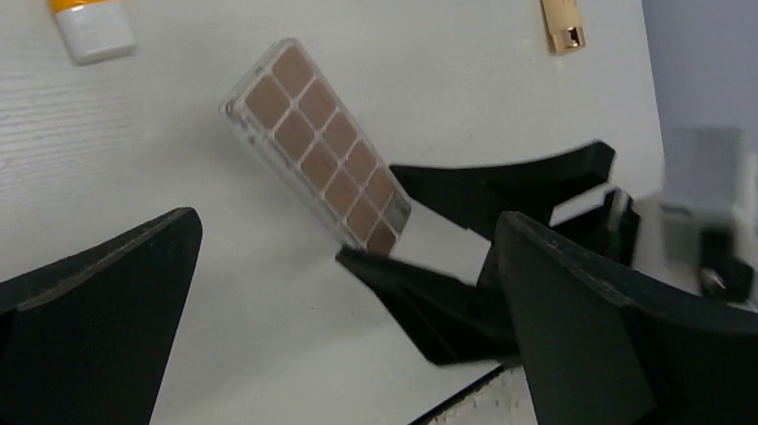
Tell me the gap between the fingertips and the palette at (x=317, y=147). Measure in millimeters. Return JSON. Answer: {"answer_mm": 67}
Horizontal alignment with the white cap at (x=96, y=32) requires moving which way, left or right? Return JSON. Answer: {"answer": "left"}
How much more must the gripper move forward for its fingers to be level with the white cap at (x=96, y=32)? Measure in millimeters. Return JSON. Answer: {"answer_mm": 143}
